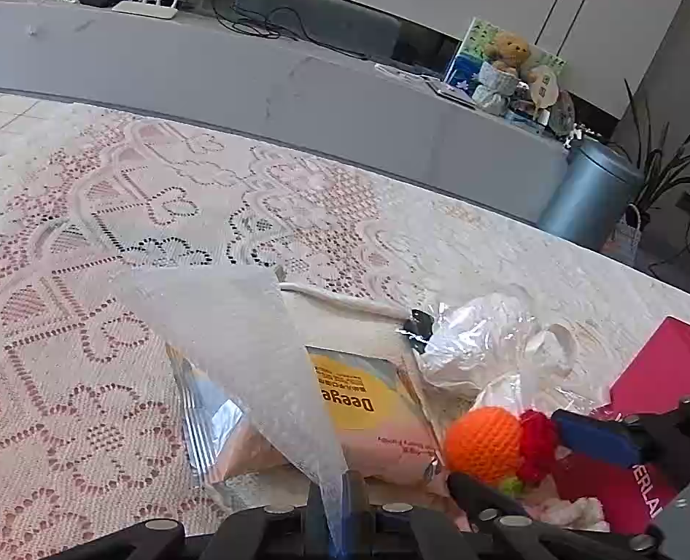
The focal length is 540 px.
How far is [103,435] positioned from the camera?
0.210 m

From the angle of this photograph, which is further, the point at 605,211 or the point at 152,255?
the point at 605,211

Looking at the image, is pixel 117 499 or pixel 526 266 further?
pixel 526 266

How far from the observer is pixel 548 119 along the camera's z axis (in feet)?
5.893

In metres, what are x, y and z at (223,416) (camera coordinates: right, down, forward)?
(-0.045, 0.050, 0.193)

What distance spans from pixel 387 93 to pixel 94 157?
1340 millimetres

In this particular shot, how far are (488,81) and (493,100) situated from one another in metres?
0.069

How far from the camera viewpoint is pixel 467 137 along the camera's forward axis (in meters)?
1.694

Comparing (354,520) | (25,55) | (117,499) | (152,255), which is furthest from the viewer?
(25,55)

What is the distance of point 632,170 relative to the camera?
1.547 m

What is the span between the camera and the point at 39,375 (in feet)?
0.726

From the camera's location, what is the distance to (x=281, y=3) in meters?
1.655

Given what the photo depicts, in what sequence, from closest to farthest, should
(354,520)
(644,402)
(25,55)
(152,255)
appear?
1. (354,520)
2. (644,402)
3. (152,255)
4. (25,55)

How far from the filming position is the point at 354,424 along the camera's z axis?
0.211 metres

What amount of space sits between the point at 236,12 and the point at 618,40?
54.23 inches

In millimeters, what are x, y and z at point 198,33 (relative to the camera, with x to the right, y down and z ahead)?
(-425, -743, 1456)

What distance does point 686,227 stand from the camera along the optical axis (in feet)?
7.231

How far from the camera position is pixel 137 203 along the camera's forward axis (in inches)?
14.44

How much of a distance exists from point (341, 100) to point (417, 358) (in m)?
1.449

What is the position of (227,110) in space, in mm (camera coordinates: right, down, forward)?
(-359, -531, 1600)

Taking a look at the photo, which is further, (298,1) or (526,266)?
(298,1)

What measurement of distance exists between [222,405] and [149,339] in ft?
0.293

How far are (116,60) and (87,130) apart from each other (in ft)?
4.089
